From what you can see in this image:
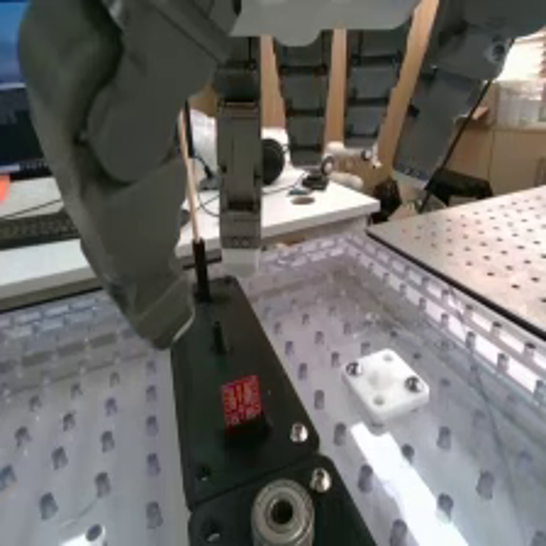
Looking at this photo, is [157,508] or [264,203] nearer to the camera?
[157,508]

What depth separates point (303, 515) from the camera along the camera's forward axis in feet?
0.405

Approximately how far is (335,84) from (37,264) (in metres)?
2.652

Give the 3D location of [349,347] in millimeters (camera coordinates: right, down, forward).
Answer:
(54, 42, 245)

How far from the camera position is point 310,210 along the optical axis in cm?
76.6

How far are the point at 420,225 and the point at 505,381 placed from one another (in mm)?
264

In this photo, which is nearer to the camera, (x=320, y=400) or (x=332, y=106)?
(x=320, y=400)

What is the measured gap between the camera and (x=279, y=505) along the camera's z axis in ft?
0.425

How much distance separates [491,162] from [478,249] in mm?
2724

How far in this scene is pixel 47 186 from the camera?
1182 millimetres

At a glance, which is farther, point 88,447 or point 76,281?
point 76,281

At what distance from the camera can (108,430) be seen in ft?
0.650

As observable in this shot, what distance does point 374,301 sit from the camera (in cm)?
29.5

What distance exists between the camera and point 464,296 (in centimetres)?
29.0

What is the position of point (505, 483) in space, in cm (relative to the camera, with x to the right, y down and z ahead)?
(10.7, 7.4, 15.4)

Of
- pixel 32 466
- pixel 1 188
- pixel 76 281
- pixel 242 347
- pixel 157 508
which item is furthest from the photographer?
pixel 1 188

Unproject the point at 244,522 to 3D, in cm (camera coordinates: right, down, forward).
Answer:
(-1.3, 7.9, 13.9)

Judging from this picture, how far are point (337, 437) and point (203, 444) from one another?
0.235ft

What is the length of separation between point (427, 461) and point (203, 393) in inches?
4.97

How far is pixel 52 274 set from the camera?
22.84 inches

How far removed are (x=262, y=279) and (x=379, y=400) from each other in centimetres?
17.9

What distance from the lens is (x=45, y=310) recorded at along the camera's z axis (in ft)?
1.069

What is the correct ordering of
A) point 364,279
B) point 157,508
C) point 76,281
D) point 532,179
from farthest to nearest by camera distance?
point 532,179, point 76,281, point 364,279, point 157,508
